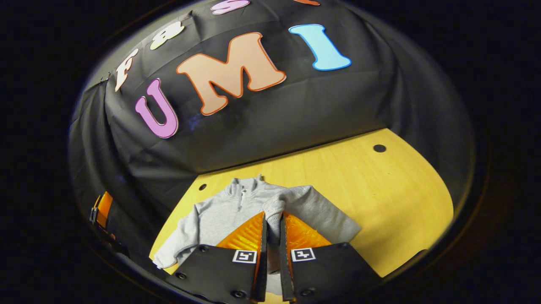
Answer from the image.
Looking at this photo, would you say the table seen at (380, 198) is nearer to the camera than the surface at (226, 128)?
yes
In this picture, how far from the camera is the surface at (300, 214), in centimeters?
Roughly 15.1 cm from the viewpoint.
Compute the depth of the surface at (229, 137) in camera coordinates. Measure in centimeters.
That's 57.0 cm.
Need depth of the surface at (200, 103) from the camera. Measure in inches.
Roughly 18.6 in from the viewpoint.
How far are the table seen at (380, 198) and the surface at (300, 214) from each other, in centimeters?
I'd say 28.3 cm.
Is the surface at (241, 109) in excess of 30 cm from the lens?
yes
